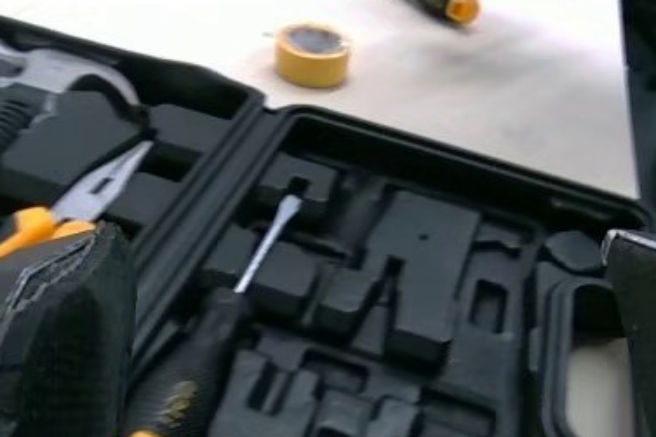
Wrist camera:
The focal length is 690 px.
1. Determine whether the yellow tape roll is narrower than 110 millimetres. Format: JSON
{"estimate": true}
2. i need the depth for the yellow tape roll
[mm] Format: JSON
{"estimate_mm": 412}
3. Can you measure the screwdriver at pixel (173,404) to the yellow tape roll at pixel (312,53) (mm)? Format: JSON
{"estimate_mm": 274}
